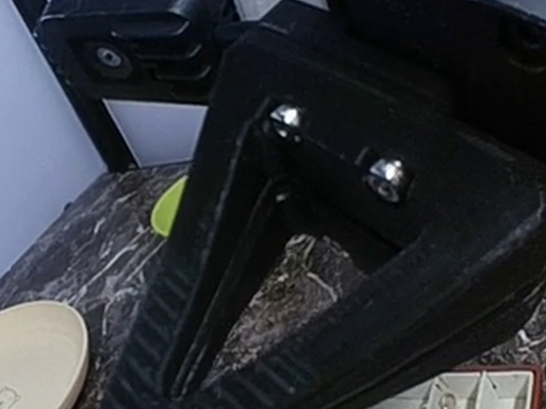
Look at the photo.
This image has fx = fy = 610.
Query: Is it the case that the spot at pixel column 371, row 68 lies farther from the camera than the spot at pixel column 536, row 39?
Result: Yes
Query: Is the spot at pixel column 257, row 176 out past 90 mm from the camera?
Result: Yes
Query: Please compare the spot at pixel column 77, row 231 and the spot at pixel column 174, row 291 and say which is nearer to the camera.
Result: The closer one is the spot at pixel column 174, row 291.
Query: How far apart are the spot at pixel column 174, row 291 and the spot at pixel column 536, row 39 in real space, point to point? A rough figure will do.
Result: The distance is about 67 mm.
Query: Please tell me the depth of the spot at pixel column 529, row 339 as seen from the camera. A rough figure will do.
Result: 310 mm from the camera.
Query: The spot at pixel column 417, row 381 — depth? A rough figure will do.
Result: That's 101 mm.
